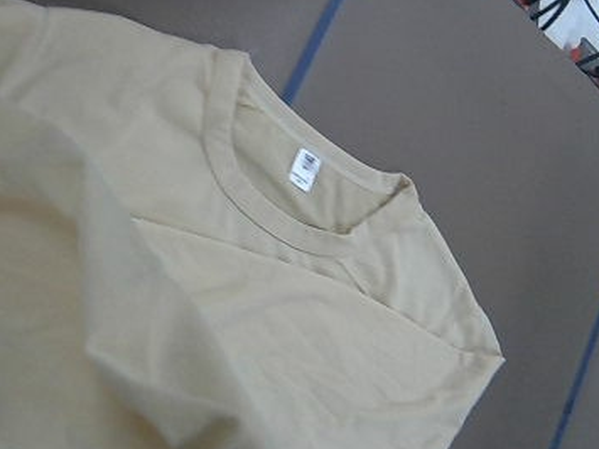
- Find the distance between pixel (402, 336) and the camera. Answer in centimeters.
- Maybe 59.3 centimeters.
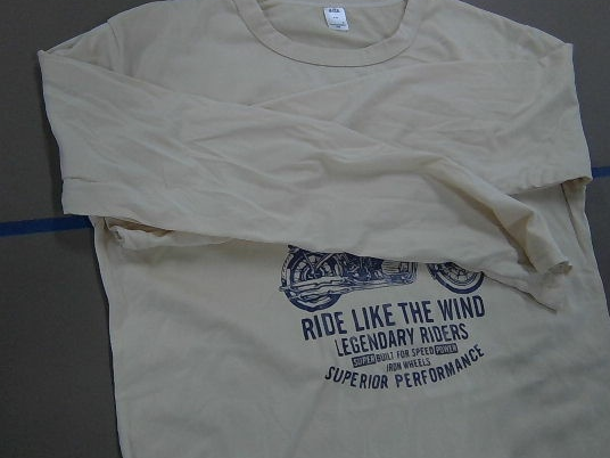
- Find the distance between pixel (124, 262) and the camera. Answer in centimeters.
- Maybe 37.2 centimeters.
